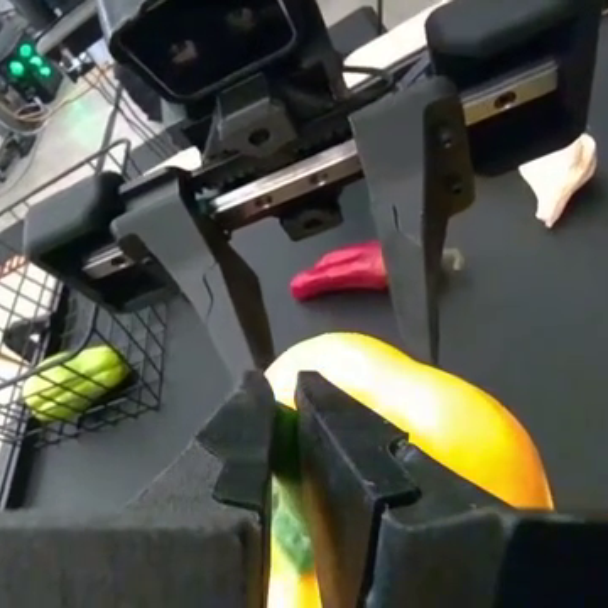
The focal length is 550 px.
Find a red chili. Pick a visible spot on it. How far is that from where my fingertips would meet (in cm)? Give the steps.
Where the fingertips would meet: at (288, 405), depth ≈ 11.0 cm
Red chili: at (347, 271), depth ≈ 42.7 cm
Forward = object depth - fingertip depth = 42.7 - 11.0 = 31.7 cm
Right of the fingertips ≈ 7.5 cm
Down from the fingertips ≈ -4.9 cm
Straight-line distance = sqrt(forward^2 + right^2 + down^2) = sqrt(31.7^2 + 7.5^2 + (-4.9)^2) = 32.9 cm
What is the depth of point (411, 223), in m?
0.144
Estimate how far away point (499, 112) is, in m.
0.182
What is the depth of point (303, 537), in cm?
10.7
